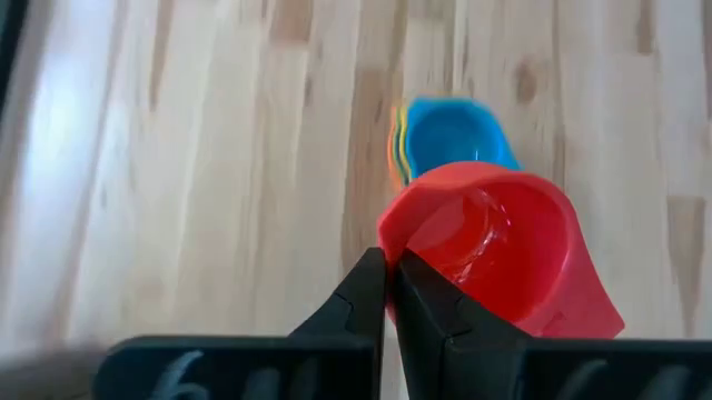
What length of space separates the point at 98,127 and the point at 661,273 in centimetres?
50.3

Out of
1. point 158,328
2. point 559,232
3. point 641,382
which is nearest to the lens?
point 641,382

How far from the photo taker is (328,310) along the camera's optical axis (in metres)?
0.067

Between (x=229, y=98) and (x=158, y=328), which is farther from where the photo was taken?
(x=229, y=98)

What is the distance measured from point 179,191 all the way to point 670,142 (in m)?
0.429

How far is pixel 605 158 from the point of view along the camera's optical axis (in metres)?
0.308

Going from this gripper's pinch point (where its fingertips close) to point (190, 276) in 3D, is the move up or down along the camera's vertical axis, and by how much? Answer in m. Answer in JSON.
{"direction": "down", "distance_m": 0.043}

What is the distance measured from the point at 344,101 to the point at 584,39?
22.7cm

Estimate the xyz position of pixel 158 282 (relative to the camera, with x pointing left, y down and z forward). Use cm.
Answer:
(16.9, 6.8, 30.3)

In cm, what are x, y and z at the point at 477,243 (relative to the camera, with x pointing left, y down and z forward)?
(-4.2, 1.4, 12.7)

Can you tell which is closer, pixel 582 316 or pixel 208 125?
pixel 582 316

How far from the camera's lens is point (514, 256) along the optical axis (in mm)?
124

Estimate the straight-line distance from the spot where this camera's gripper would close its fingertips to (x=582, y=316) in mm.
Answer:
71

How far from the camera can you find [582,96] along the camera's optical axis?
0.318 metres

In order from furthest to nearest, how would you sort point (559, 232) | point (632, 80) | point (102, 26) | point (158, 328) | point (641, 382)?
point (102, 26), point (632, 80), point (158, 328), point (559, 232), point (641, 382)

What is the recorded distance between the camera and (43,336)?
0.298m

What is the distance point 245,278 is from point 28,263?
0.625 feet

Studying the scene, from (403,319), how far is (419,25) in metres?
0.316

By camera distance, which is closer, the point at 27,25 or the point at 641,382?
the point at 641,382

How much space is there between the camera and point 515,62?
324mm

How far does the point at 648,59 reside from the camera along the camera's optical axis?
0.321m

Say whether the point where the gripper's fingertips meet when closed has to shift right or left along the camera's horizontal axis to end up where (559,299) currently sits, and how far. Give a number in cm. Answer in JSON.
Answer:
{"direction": "right", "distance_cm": 5.6}

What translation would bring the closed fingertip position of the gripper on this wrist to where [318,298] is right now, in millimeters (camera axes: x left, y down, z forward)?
(43, 60, 188)

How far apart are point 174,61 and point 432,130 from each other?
9.83 inches

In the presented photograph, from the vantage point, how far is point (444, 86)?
0.323m

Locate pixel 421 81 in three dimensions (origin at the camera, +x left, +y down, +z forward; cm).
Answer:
(-5.7, -10.9, 32.4)

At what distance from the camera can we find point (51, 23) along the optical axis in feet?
1.122
